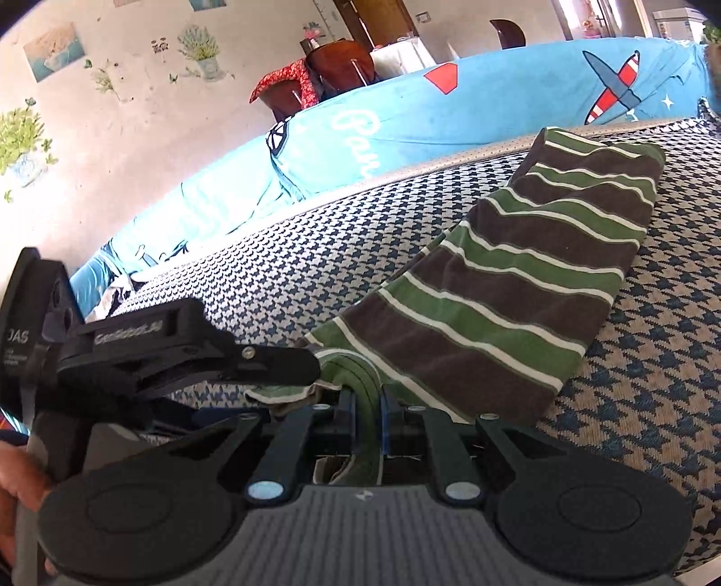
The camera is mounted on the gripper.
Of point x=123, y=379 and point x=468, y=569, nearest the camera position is point x=468, y=569.
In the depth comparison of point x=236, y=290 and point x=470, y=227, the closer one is point x=470, y=227.
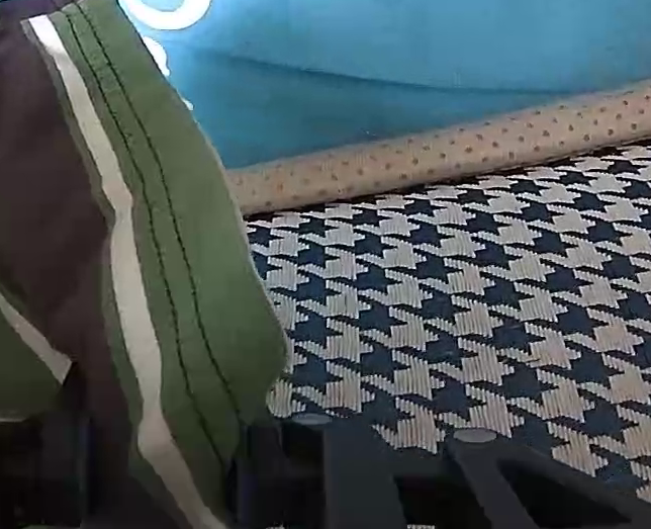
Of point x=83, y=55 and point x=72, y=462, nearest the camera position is point x=72, y=462.
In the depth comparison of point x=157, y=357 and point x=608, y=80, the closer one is point x=157, y=357.
